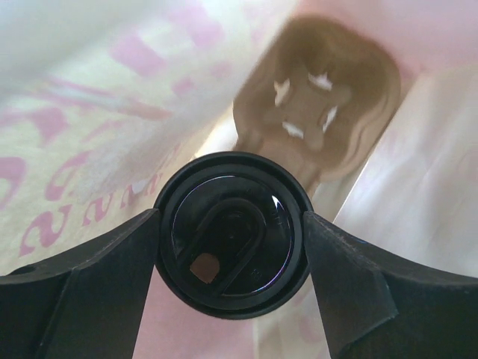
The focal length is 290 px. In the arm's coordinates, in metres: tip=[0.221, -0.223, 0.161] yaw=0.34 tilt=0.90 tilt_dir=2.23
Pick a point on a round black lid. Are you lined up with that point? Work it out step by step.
Round black lid: pixel (231, 256)
Where the gripper would land if lowered vertically: (243, 212)
Error right in the image ≈ -0.006 m
Error up in the image ≈ -0.025 m
Image right, in the arm's axes = (cos(yaw), sin(yaw)) = (cos(0.34), sin(0.34)) = (0.943, 0.333)
Image up, in the arm's axes = (-sin(yaw), cos(yaw)) = (-0.333, 0.943)
Move = error right * image right + error up * image up = -0.006 * (0.943, 0.333) + (-0.025) * (-0.333, 0.943) = (0.003, -0.026) m
Goal = tip + move = (0.221, -0.223) + (0.003, -0.026) = (0.224, -0.249) m
Distance to move = sqrt(0.003^2 + (-0.026)^2) = 0.026 m
Lined up (within 0.02 m)? 0.026 >= 0.02, so no
